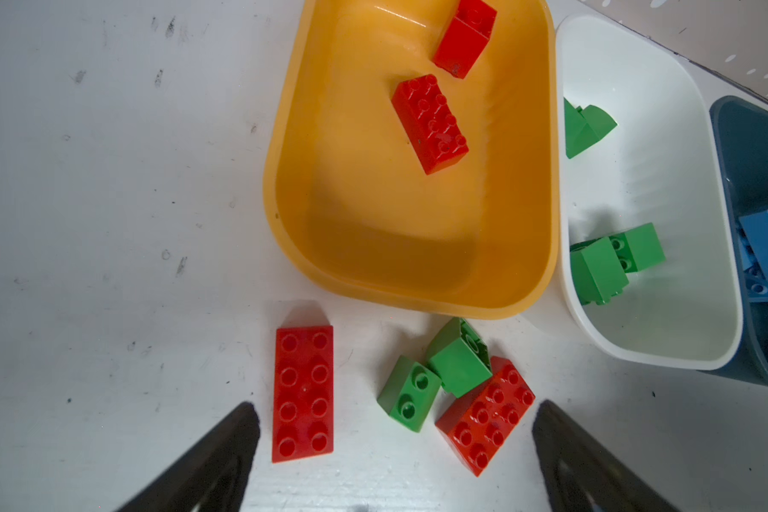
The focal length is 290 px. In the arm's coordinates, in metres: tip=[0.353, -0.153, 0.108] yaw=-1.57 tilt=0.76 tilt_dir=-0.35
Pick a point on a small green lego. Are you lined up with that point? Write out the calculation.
Small green lego: pixel (599, 276)
Going straight down, the gripper lands at: (345, 371)
Error right in the picture: about 0.182 m
Error up in the picture: about 0.058 m
Picture right, in the arm's axes = (cos(yaw), sin(yaw)) = (cos(-1.57), sin(-1.57)) = (0.001, -1.000)
Picture up, in the arm's axes = (-sin(yaw), cos(yaw)) = (1.000, 0.001)
Move = error right * picture right + error up * picture up = 0.182 * (0.001, -1.000) + 0.058 * (1.000, 0.001) = (0.058, -0.182) m
New position = tip + move = (0.353, -0.153) + (0.058, -0.182) = (0.411, -0.335) m
Length of the move = sqrt(0.058^2 + (-0.182)^2) = 0.191 m
Lined up (within 0.02 m)? 0.191 >= 0.02, so no
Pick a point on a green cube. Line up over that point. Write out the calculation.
Green cube: pixel (457, 350)
Going straight down, the gripper lands at: (345, 371)
Error right in the picture: about 0.065 m
Error up in the picture: about 0.011 m
Picture right, in the arm's axes = (cos(yaw), sin(yaw)) = (cos(-1.57), sin(-1.57)) = (0.001, -1.000)
Picture up, in the arm's axes = (-sin(yaw), cos(yaw)) = (1.000, 0.001)
Move = error right * picture right + error up * picture up = 0.065 * (0.001, -1.000) + 0.011 * (1.000, 0.001) = (0.011, -0.065) m
New position = tip + move = (0.353, -0.153) + (0.011, -0.065) = (0.364, -0.218) m
Length of the move = sqrt(0.011^2 + (-0.065)^2) = 0.066 m
Already lined up (within 0.02 m)? 0.066 >= 0.02, so no
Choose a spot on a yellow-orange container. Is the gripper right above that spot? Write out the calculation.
Yellow-orange container: pixel (443, 242)
Going straight down, the gripper lands at: (345, 371)
Error right in the picture: about 0.070 m
Error up in the picture: about 0.083 m
Picture right, in the arm's axes = (cos(yaw), sin(yaw)) = (cos(-1.57), sin(-1.57)) = (0.001, -1.000)
Picture up, in the arm's axes = (-sin(yaw), cos(yaw)) = (1.000, 0.001)
Move = error right * picture right + error up * picture up = 0.070 * (0.001, -1.000) + 0.083 * (1.000, 0.001) = (0.083, -0.070) m
New position = tip + move = (0.353, -0.153) + (0.083, -0.070) = (0.436, -0.223) m
Length of the move = sqrt(0.083^2 + (-0.070)^2) = 0.109 m
Lined up (within 0.02 m)? 0.109 >= 0.02, so no
